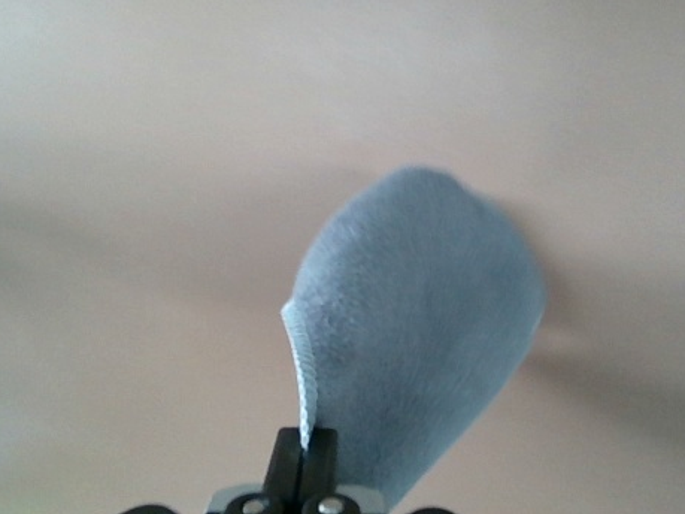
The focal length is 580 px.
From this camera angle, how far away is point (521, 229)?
0.456 meters

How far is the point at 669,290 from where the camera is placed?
0.426 meters

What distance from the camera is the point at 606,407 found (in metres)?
0.454

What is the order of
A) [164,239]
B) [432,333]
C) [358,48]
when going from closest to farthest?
1. [432,333]
2. [358,48]
3. [164,239]

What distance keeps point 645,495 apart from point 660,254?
0.193 m

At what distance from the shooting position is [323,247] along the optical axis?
8.44 inches

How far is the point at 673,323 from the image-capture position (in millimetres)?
429

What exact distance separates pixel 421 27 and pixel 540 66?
0.099m

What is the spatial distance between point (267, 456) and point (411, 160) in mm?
320

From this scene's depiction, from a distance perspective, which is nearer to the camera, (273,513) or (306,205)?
(273,513)

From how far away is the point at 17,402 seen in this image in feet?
2.231

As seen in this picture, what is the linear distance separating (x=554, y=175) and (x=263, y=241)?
0.855 ft

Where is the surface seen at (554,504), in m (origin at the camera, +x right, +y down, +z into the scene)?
(0.177, 0.206, 0.479)

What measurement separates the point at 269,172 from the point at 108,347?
27.0 cm

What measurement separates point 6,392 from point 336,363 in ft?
2.155

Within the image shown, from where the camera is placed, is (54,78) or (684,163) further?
(54,78)

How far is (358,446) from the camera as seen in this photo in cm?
17.1

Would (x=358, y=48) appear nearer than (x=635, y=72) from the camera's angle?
No

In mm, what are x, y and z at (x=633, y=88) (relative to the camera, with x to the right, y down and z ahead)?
(211, -122, 413)

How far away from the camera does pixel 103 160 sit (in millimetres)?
587

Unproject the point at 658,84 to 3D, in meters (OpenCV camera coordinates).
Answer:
(0.226, -0.123, 0.407)

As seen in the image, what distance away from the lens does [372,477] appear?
172mm

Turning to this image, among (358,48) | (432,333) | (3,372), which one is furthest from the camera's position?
(3,372)
